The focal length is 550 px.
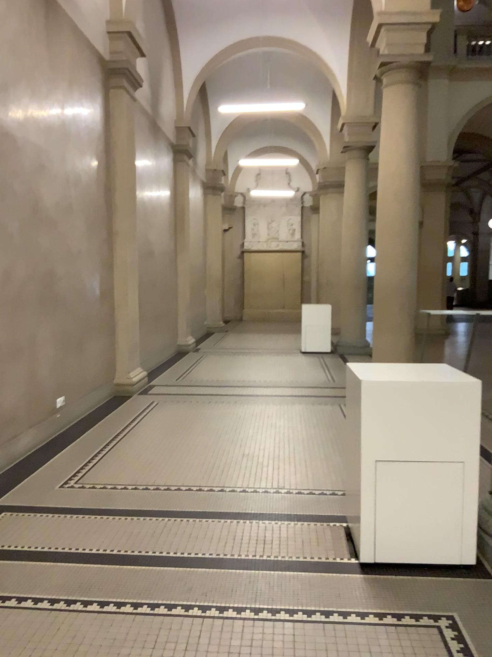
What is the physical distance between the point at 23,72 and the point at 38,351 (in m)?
2.37

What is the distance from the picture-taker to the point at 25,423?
15.5ft

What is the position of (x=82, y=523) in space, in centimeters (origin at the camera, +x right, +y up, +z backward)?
(-102, -121, -338)

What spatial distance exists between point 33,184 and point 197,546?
3.38m

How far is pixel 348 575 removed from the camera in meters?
2.78

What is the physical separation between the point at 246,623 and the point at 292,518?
109 centimetres

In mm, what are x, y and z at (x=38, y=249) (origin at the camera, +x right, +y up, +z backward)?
(-1855, 689, -4875)

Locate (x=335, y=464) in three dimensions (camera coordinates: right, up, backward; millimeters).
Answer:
(710, -1104, -4391)

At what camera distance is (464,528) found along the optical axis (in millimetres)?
2861

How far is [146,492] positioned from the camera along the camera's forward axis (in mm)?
3875

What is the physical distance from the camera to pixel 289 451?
15.4ft

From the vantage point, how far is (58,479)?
4.13 m

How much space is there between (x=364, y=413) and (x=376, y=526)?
0.61 meters

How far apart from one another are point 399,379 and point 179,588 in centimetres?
152

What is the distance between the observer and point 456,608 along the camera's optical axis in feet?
8.28

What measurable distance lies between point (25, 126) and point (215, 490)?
134 inches

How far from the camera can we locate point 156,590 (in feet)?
8.71

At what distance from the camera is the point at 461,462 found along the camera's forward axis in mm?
2830
